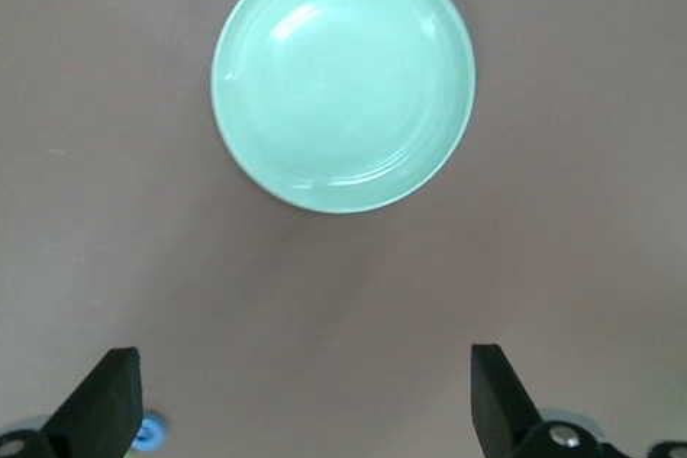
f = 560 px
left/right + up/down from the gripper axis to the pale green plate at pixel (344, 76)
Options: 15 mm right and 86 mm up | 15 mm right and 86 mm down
15 mm right and 86 mm up
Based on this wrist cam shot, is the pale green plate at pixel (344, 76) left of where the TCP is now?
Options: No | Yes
No
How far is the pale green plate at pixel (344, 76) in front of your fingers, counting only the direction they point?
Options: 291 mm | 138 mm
291 mm
